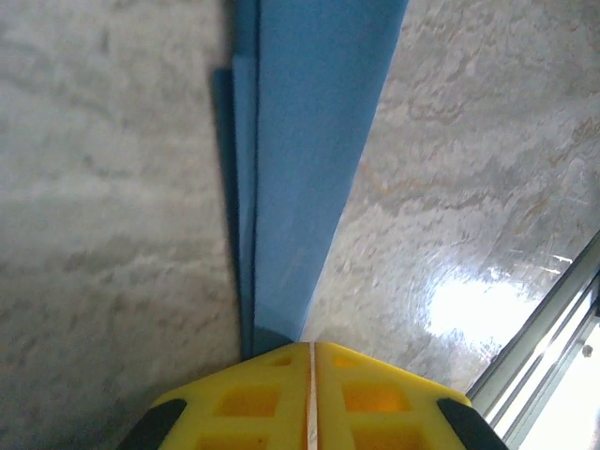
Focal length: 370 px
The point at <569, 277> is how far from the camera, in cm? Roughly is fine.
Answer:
Around 23 centimeters.
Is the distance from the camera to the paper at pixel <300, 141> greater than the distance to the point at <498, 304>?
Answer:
no
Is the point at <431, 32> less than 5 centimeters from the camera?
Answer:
no
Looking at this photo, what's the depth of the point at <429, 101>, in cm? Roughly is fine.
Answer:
The depth is 10 centimeters.
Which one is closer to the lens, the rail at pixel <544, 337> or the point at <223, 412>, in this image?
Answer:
The nearer one is the point at <223, 412>.
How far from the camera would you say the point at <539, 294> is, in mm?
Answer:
Looks like 202 millimeters.
